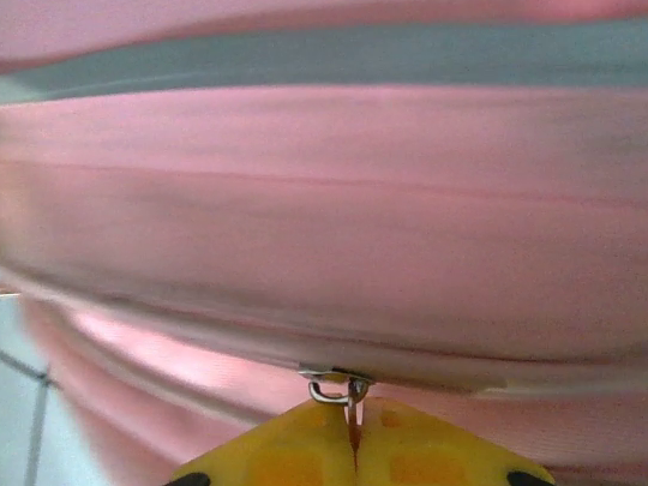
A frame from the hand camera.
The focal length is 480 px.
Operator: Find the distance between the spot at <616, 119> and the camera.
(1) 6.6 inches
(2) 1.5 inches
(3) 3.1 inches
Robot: 3
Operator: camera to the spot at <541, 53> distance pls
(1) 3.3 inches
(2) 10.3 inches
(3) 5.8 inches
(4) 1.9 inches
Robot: 1
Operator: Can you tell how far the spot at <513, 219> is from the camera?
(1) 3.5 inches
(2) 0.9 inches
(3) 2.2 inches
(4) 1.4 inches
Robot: 1
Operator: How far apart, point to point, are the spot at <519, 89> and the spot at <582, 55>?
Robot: 0.5 inches.
